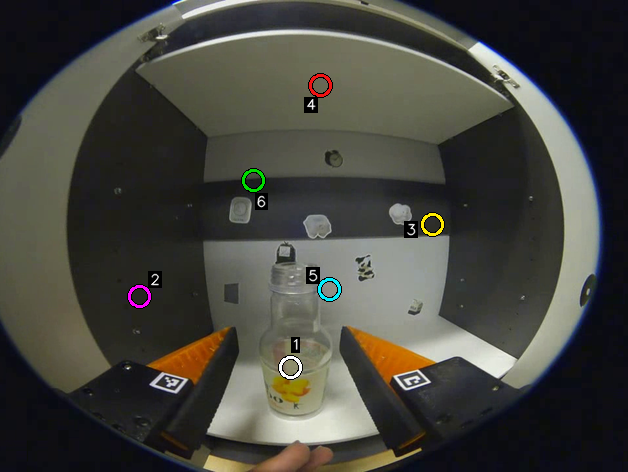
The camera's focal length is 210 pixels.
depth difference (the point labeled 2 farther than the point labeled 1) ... 2.2 cm.
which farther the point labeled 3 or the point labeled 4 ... The point labeled 3.
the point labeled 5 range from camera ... 34.4 cm.
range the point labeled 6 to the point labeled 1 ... 30.8 cm.
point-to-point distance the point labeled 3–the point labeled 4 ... 32.9 cm.
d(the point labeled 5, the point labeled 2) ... 28.2 cm.
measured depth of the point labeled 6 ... 33.0 cm.
